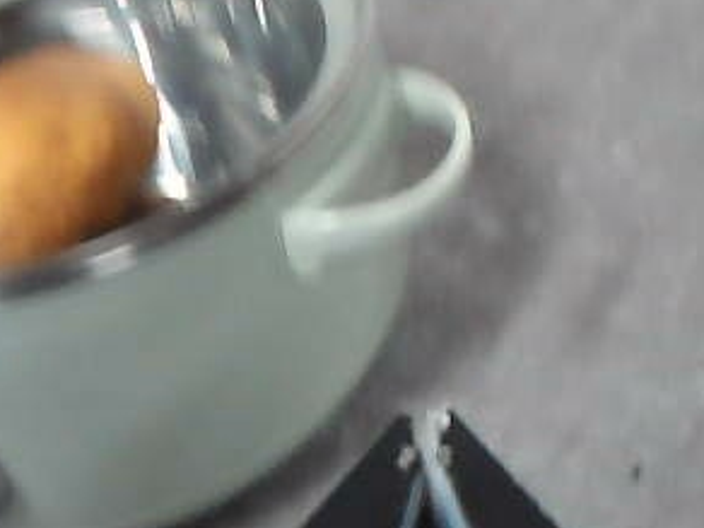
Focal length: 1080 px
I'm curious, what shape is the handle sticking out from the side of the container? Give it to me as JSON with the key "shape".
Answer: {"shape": "curved loop"}
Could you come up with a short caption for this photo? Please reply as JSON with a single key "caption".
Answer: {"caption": "A pale green pot with a rounded orange-brown item inside, on a grey surface"}
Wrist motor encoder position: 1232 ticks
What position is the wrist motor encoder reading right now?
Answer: The wrist motor encoder reads 1232 ticks.
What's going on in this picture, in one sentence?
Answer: A blurry close-up shows a pale green pot with a shiny metal interior holding a rounded orange-brown object, with the dark tips of a gripper at the bottom edge.
nearer the camera? the spot at column 1, row 425 or the spot at column 601, row 456
Answer: The spot at column 1, row 425
Is the spot at column 550, row 271 more than 80 centimetres from where the picture was taken? Write 1 for yes and 0 for no.
Answer: 0
The pot at column 47, row 333 is how far from the camera in cm?
Answer: About 27.3 centimetres
